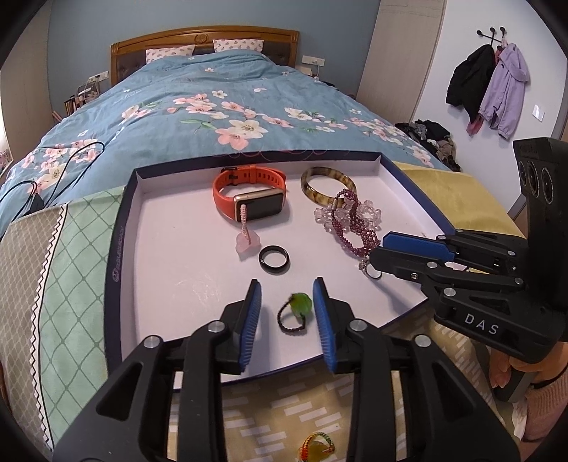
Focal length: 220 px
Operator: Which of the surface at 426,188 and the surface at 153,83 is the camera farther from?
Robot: The surface at 153,83
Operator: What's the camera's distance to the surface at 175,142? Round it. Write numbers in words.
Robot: Fourteen inches
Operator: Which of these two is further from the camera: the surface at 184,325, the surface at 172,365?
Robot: The surface at 184,325
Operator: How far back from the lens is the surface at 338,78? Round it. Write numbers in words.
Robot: Seventy-nine inches
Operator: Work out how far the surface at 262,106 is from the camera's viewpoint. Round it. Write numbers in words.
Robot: Twenty-seven inches
